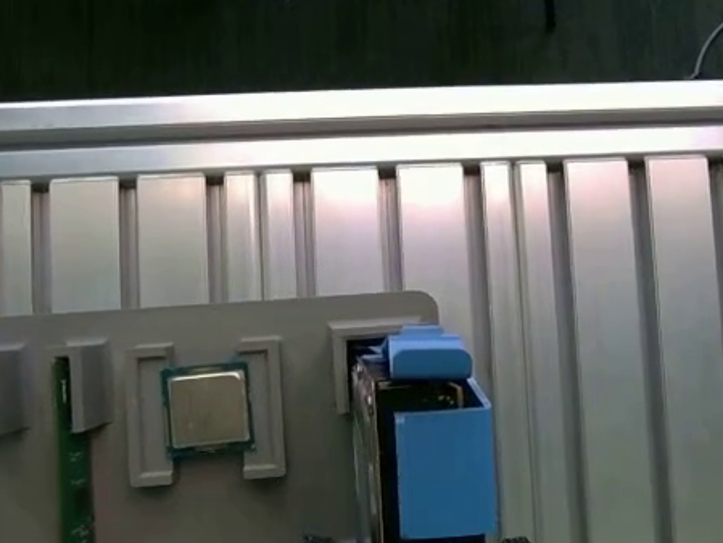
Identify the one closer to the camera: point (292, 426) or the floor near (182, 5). point (292, 426)
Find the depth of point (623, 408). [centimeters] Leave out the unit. 28.8
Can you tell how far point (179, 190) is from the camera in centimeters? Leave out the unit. 29.1
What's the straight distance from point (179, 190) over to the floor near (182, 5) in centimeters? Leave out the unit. 95.3
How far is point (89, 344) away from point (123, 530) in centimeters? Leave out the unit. 8.2
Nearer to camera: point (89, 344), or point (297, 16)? point (89, 344)
